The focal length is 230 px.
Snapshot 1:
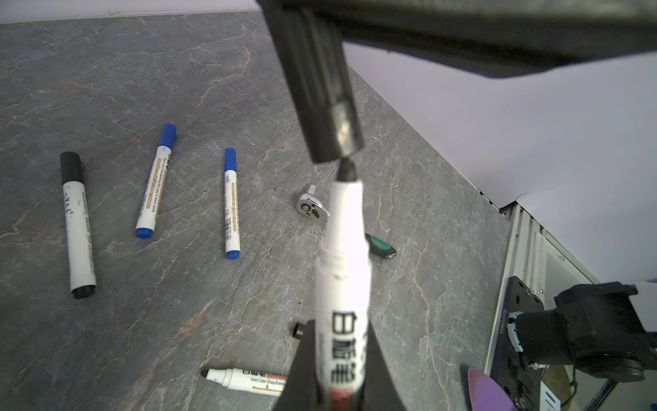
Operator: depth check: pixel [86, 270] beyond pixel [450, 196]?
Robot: No.
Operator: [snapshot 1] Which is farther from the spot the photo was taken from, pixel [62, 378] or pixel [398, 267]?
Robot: Pixel [398, 267].
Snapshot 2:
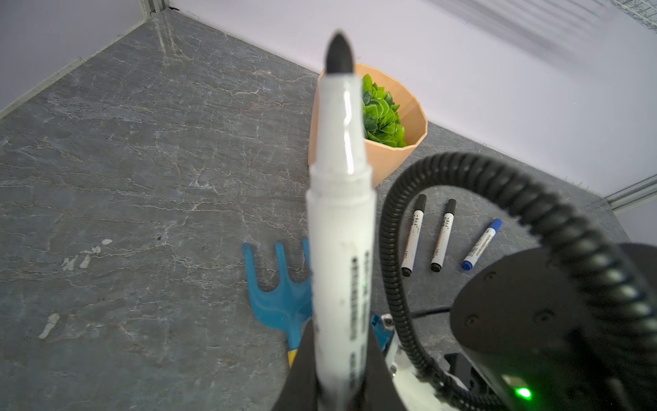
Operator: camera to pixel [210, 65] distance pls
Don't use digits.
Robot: Thirty-nine centimetres.
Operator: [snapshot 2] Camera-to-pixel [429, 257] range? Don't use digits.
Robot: Thirty-three centimetres.
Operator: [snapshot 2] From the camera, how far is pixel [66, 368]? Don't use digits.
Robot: Eighteen centimetres.
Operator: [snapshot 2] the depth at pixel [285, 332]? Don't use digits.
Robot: Twenty-two centimetres.
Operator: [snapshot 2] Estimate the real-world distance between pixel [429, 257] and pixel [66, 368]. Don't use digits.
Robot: Thirty-eight centimetres.
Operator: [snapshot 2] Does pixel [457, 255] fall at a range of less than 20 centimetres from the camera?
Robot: No.
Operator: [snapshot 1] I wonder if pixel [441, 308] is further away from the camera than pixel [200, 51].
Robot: No.
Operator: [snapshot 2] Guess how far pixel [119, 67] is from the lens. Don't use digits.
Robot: Thirty-three centimetres.
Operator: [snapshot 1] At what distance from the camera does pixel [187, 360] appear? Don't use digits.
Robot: Twenty centimetres.
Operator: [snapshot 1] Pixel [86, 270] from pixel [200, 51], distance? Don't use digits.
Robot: Thirty-four centimetres.
